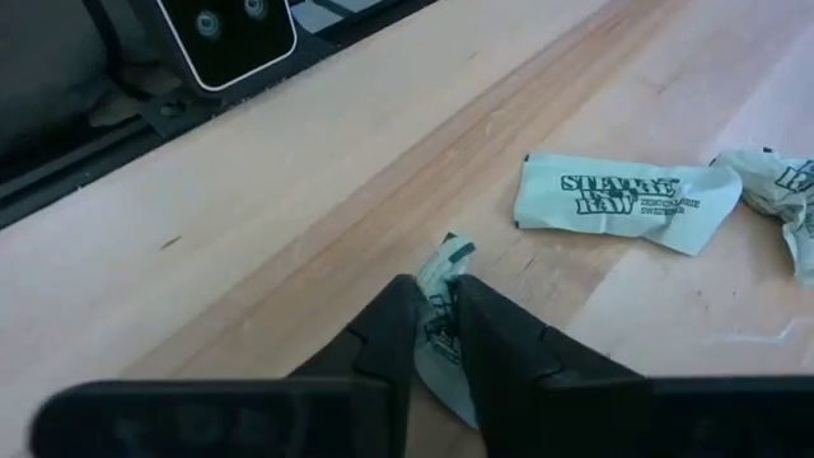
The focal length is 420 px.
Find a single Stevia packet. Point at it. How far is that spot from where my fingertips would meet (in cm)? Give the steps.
Where the fingertips would meet: pixel (444, 297), depth ~ 10.9 cm
Single Stevia packet: pixel (444, 317), depth ~ 10.3 cm
Forward = object depth - fingertip depth = 10.3 - 10.9 = -0.6 cm
Right of the fingertips ~ 0.0 cm
Down from the fingertips ~ 0.4 cm
Distance = sqrt(forward**2 + right**2 + down**2) = sqrt((-0.6)**2 + 0.0**2 + 0.4**2) = 0.7 cm
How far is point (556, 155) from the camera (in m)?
0.140
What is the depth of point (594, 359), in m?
0.065
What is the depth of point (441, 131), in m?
0.150
